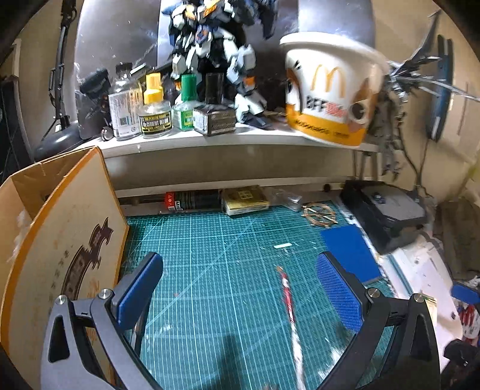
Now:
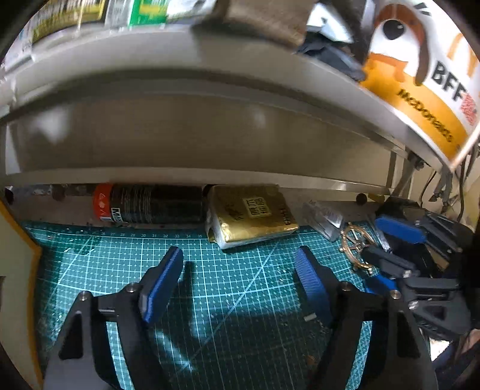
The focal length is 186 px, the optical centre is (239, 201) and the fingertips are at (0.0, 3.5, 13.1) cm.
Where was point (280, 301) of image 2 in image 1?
[260, 237]
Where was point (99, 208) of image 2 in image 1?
[168, 202]
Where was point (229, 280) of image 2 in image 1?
[233, 229]
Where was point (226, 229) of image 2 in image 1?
[229, 205]
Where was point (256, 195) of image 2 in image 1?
[246, 189]
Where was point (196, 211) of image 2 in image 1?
[216, 200]
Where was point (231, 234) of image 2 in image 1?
[231, 206]
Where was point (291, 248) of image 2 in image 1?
[268, 215]
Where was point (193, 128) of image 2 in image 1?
[210, 162]
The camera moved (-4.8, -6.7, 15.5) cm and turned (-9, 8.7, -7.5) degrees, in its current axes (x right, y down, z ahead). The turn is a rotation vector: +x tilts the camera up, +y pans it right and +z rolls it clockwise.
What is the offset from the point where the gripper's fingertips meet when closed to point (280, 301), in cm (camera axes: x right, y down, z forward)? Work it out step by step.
Match in image 1: (260, 237)
Lens distortion: too large to triangulate
Depth ≈ 13.0 cm
Right of the camera ≈ 3.3 cm
Down from the camera ≈ 7.9 cm
From the fingertips = (right, down, depth) - fingertips = (3.3, 7.9, 13.0) - (0.0, 3.5, 13.1) = (3.3, 4.4, -0.1) cm
Is that point where the fingertips would close? no
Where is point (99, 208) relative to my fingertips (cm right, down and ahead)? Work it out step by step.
Match in image 1: (168, 202)
Lens distortion: noticeable, but triangulation still works here
With the camera's turn undone = (168, 202) rotated by (9, -8.7, 7.5) degrees = (134, 159)
Shift in y = 159 - 208 = -49 px
Pixels from centre = 159 - 201 = -42 px
Depth = (focal length × move down - pixels from centre × move ahead) / shift = (186 × (-6.7) - (-42) × 15.5) / (-49) = (-1246.2 - (-651)) / (-49) = -595.2 / (-49) = 12.1 cm
Right of the camera ≈ -11.6 cm
Down from the camera ≈ 0.6 cm
From the fingertips = (right, down, depth) - fingertips = (-11.6, 0.6, 12.1) - (0.0, 3.5, 13.1) = (-11.6, -2.9, -1.0) cm
Is that point where the fingertips would close? no
